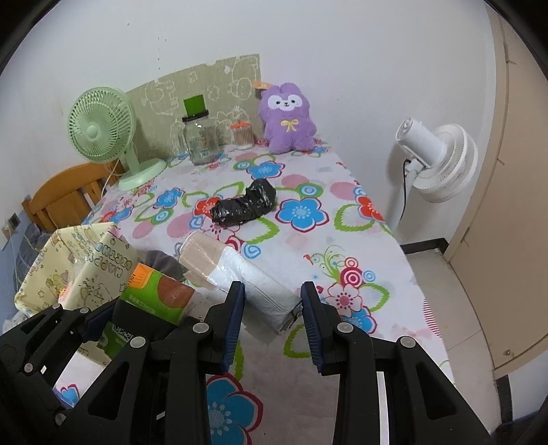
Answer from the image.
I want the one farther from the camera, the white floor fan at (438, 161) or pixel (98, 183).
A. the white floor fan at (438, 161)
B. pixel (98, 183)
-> B
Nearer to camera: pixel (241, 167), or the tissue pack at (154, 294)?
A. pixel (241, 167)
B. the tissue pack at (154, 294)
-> B
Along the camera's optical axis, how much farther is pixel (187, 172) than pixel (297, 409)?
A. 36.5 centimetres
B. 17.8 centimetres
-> A
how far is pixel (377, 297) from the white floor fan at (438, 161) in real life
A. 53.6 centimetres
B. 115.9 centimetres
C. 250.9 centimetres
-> A
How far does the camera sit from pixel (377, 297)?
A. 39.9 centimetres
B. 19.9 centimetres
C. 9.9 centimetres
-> B
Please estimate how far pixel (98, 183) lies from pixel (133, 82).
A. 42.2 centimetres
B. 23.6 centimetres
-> A
